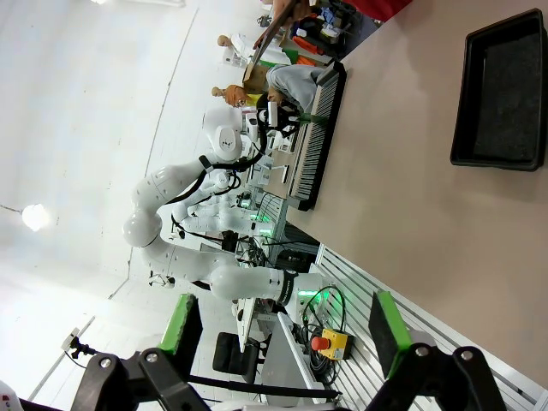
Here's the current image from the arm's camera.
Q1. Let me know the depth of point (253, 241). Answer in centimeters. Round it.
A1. 239cm or so.

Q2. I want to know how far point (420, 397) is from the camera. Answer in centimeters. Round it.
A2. 45cm.

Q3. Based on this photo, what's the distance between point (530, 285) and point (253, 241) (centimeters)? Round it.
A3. The distance is about 222cm.

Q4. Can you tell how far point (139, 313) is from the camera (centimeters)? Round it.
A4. 415cm, roughly.

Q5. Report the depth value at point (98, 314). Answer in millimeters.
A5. I'd say 3674mm.

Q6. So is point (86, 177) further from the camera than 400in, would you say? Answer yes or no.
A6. No.

